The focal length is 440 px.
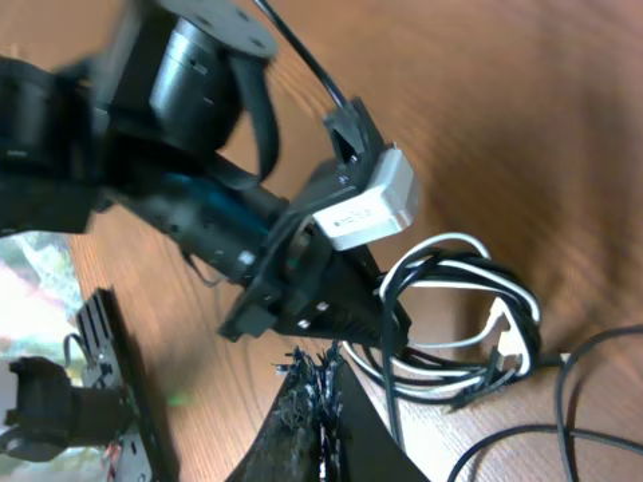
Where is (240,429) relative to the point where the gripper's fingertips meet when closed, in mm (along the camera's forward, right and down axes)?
(339, -78, 155)

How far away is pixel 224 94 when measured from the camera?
194mm

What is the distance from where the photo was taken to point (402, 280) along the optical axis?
24.7cm

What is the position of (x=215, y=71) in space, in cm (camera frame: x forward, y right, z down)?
(18.6, -4.6, -7.3)

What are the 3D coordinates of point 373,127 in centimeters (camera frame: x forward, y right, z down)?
(21.0, 2.5, -5.5)

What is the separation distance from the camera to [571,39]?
1.242 feet

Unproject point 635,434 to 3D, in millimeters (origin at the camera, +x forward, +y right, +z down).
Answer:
(273, 194, 120)

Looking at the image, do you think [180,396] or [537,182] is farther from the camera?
[180,396]

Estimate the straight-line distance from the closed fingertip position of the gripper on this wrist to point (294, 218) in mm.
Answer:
128

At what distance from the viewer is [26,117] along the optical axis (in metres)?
0.18

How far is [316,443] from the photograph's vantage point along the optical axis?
6.6cm

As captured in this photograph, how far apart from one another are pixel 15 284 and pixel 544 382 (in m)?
1.07

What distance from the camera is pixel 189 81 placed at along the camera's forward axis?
7.33 inches

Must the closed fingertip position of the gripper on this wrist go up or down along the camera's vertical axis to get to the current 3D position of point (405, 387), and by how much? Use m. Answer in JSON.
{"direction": "down", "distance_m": 0.085}

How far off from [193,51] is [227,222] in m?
0.09

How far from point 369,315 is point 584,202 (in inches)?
7.97

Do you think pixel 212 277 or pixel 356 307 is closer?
pixel 356 307

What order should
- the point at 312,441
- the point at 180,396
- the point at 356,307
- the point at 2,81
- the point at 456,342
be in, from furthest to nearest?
the point at 180,396, the point at 456,342, the point at 356,307, the point at 2,81, the point at 312,441

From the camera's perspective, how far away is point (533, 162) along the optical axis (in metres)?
0.36

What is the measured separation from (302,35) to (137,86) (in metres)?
0.46

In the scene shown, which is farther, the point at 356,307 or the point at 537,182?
the point at 537,182

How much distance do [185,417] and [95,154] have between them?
1.221 ft

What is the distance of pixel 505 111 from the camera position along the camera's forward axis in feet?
1.28

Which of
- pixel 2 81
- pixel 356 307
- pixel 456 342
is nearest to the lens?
pixel 2 81

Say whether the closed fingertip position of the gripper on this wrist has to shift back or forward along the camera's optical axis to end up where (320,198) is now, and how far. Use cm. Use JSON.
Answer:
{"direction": "forward", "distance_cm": 10.3}

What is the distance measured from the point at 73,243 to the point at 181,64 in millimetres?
698

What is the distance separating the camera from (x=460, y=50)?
438 millimetres
